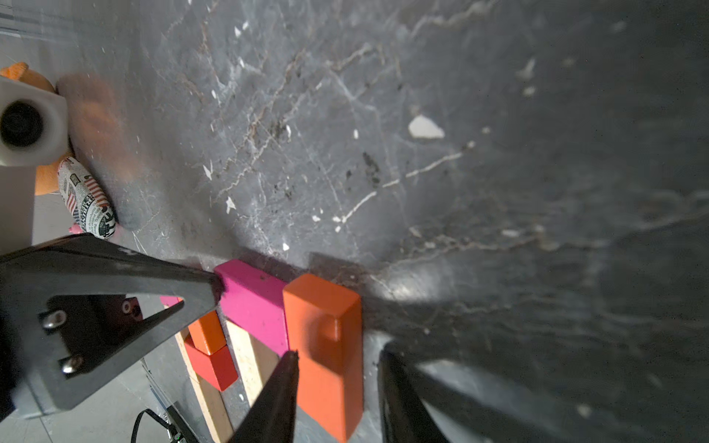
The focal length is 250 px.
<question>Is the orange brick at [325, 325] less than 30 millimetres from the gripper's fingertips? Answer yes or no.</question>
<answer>yes</answer>
